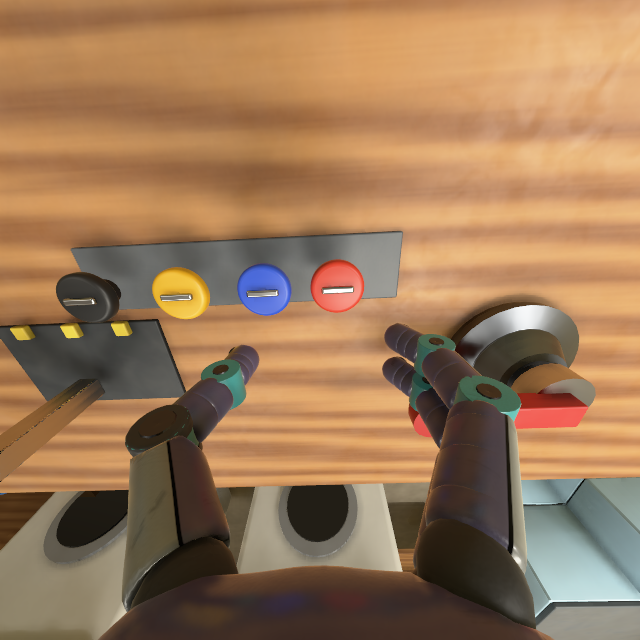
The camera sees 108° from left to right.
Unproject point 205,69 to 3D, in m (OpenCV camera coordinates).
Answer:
(-0.090, -0.197, 0.182)

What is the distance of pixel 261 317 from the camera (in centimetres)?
27.5

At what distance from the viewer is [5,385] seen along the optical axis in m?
0.321

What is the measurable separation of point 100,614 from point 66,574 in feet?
0.835

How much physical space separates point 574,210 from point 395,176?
17.9 centimetres

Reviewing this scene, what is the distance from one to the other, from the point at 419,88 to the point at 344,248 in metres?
0.136

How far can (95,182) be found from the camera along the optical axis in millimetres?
216

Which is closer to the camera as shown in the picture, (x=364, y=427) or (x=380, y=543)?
(x=364, y=427)

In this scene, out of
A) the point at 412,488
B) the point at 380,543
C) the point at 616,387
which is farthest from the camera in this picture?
the point at 412,488

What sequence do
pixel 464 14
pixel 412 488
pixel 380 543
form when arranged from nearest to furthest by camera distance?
1. pixel 464 14
2. pixel 380 543
3. pixel 412 488

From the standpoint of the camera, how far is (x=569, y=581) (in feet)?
2.422

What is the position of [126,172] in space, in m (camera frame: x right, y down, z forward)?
(-0.177, -0.135, 0.212)

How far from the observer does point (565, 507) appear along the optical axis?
914 millimetres

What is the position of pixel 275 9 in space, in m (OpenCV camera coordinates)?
(-0.032, -0.226, 0.168)

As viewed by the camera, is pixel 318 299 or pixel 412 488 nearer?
pixel 318 299

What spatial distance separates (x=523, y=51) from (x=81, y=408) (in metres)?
0.539

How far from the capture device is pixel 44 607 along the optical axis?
857 millimetres

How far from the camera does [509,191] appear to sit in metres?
0.218

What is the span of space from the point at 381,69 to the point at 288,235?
0.147m

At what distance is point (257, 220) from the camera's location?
0.752 ft

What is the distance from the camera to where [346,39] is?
175 millimetres

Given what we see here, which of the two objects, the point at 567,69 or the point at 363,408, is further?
the point at 363,408

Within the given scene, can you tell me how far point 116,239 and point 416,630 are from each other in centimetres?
32.7
